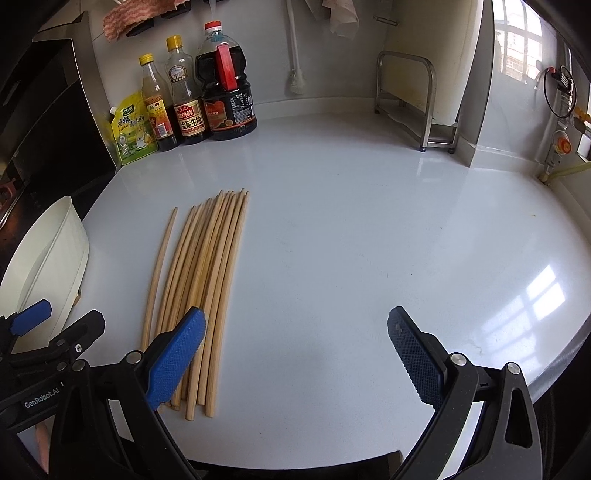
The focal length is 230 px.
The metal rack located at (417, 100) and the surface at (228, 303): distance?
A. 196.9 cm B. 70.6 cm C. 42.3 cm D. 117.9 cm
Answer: C
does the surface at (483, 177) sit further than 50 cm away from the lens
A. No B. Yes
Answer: A
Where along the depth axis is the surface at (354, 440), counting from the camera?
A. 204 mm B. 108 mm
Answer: B
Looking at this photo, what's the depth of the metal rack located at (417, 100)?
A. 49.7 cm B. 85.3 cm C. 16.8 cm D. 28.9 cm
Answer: D
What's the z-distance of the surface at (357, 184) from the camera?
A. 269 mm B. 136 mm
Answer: A
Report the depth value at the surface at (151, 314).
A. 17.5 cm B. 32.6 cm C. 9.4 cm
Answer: A
